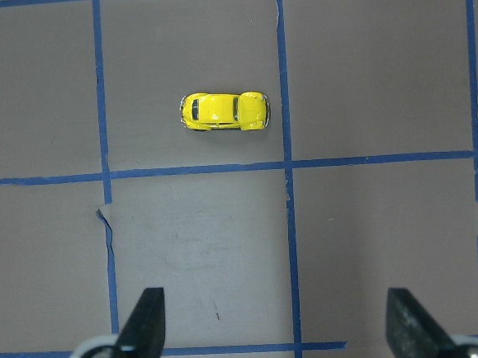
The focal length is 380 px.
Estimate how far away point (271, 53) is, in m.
0.50
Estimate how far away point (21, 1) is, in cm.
51.0
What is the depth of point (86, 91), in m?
0.51
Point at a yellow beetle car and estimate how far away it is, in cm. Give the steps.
Pixel: (205, 112)
Edges: (181, 112), (269, 110)
Size in the image = √((269 - 181)² + (112 - 110)²) = 88 px
Real size ≈ 11.1 cm
Distance = focal length · real size / size in the image = 380 · 11.1 / 88 = 47.9 cm
